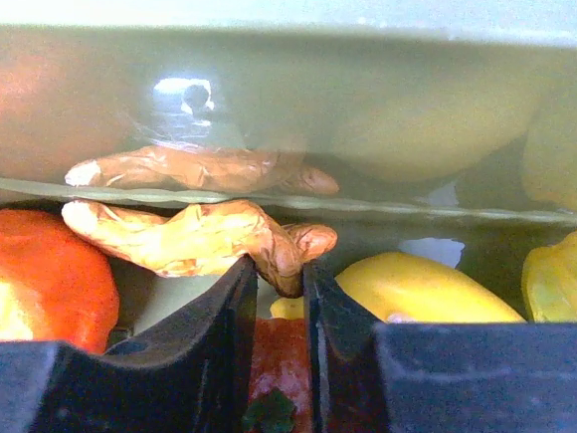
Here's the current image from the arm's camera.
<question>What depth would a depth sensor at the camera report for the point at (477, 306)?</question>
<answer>~14.0 cm</answer>
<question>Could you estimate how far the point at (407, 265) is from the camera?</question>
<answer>~15.1 cm</answer>
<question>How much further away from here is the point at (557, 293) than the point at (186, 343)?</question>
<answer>~7.0 cm</answer>
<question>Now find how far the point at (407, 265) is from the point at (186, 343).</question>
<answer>~9.8 cm</answer>
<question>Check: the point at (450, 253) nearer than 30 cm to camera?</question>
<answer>Yes</answer>
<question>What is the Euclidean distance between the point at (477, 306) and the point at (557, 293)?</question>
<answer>~2.9 cm</answer>
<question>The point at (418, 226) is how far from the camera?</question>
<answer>~16.6 cm</answer>
